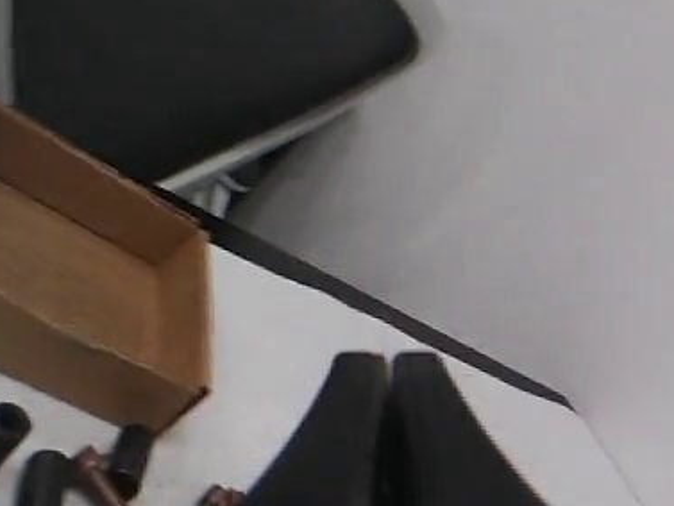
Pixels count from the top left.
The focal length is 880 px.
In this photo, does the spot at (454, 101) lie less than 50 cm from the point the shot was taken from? no
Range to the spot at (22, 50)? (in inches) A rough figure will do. around 30 in
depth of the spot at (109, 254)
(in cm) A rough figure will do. around 54 cm
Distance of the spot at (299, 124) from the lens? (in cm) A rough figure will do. around 86 cm
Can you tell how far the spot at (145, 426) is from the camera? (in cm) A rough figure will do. around 43 cm
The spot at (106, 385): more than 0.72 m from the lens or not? no
